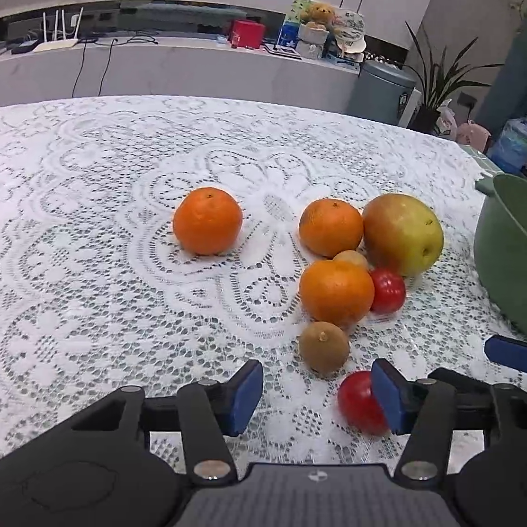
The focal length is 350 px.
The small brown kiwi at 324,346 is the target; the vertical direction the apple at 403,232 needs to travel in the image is down.
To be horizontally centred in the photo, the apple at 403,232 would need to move left.
